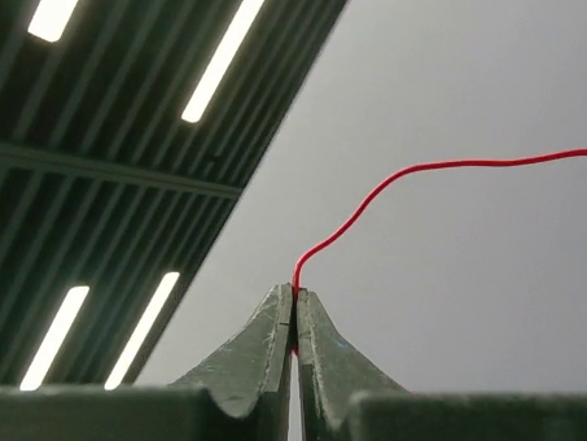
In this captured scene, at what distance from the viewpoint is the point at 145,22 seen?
187.1 centimetres

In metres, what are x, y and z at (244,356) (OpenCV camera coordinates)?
(-0.009, 0.024, 0.089)

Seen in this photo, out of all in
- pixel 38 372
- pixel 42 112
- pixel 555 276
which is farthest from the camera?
pixel 38 372

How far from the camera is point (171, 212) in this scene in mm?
2622

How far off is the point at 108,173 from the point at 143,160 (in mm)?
245

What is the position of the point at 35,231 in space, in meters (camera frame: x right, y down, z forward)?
(-0.992, 0.043, 1.959)

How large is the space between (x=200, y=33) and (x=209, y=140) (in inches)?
22.37

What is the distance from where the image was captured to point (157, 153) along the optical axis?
230.0cm

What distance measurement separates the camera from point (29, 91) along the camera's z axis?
1.633 meters

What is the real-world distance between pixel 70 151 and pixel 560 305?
176.2 centimetres

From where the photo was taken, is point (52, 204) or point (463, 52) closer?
point (463, 52)

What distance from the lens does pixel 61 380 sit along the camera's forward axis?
8.401 ft

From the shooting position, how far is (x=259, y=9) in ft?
7.890

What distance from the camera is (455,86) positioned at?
25.46 inches

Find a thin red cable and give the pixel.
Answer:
(480, 162)

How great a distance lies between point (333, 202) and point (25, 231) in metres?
1.657

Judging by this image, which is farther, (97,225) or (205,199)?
(205,199)

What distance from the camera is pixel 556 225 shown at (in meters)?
0.604
